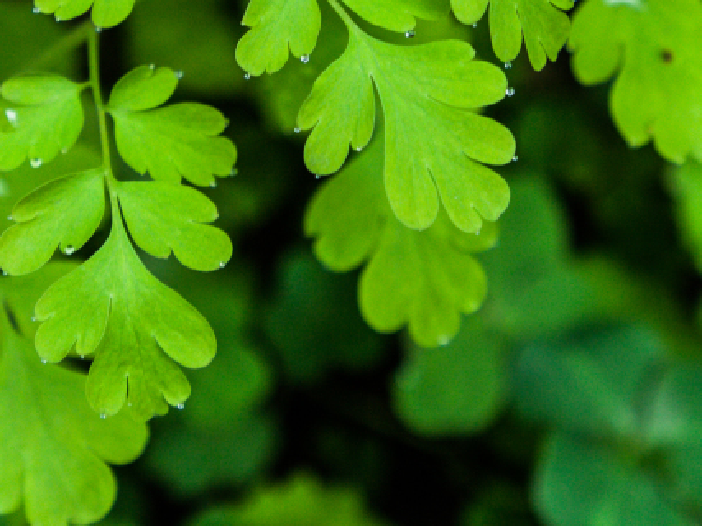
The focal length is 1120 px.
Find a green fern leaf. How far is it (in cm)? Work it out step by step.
Location: (129, 319)
Opposite edges: (115, 411), (161, 186)
Apparent size = sqrt((161 - 115)**2 + (411 - 186)**2) = 230 px
Physical size ~ 1.9 cm
Depth = focal length * physical size / apparent size = 1120 * 1.9 / 230 = 9.3 cm
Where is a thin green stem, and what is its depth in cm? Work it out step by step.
Location: (99, 106)
Opposite edges: (92, 33), (114, 219)
Apparent size = sqrt((114 - 92)**2 + (219 - 33)**2) = 187 px
Physical size ~ 1.7 cm
Depth = focal length * physical size / apparent size = 1120 * 1.7 / 187 = 10.2 cm
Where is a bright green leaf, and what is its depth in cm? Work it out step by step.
Location: (416, 127)
Opposite edges: (326, 68), (507, 193)
Apparent size = sqrt((507 - 326)**2 + (193 - 68)**2) = 220 px
Physical size ~ 1.8 cm
Depth = focal length * physical size / apparent size = 1120 * 1.8 / 220 = 9.2 cm
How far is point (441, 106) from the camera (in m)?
0.09
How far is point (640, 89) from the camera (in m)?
0.11
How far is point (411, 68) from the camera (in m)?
0.09
